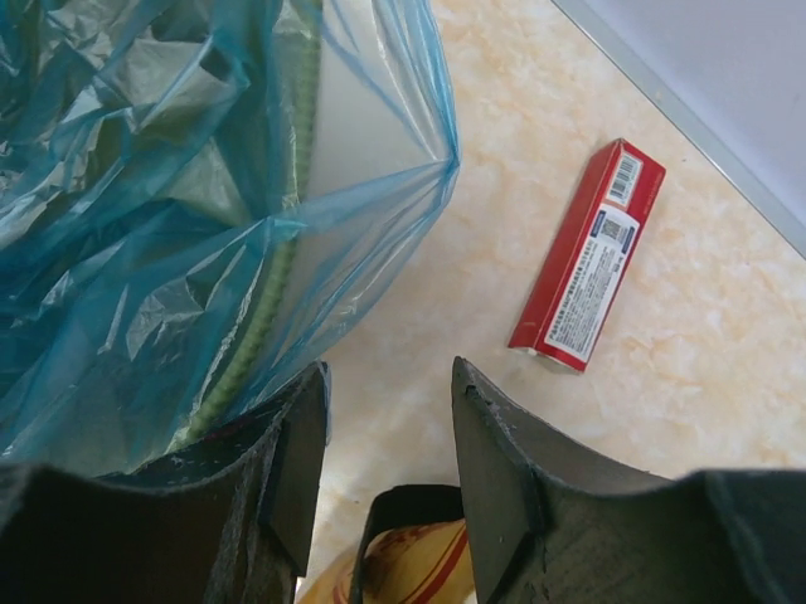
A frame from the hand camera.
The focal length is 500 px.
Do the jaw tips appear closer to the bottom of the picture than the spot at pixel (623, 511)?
No.

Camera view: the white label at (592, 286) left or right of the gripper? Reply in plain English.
The side of the gripper that the white label at (592, 286) is on is the right.

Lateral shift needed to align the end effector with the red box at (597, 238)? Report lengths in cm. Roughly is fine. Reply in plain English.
Centering the tool tip on the red box at (597, 238) calls for a sideways translation of 15 cm to the right.

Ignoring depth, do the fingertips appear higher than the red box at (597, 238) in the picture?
No.

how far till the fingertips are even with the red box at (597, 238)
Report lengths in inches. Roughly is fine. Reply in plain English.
In the gripper's forward direction, the gap from the tips to the red box at (597, 238) measures 8 in.

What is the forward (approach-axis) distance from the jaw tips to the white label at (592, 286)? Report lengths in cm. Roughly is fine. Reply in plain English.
Projected onto the approach axis, the distance from the fingertips to the white label at (592, 286) comes to 16 cm.

